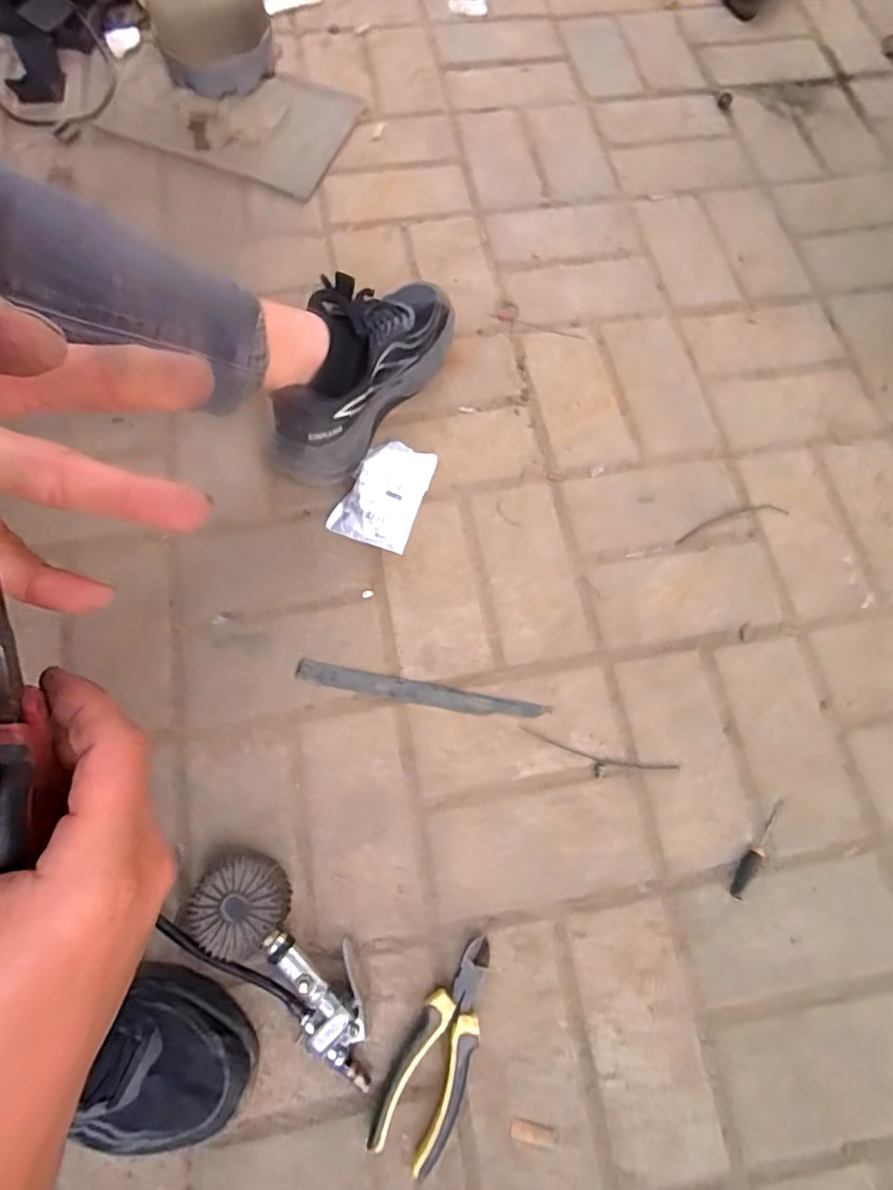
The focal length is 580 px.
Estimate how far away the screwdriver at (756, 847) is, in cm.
50.2
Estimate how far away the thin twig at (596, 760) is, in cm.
52.6
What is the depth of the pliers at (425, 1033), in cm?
44.3
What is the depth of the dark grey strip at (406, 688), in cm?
53.8
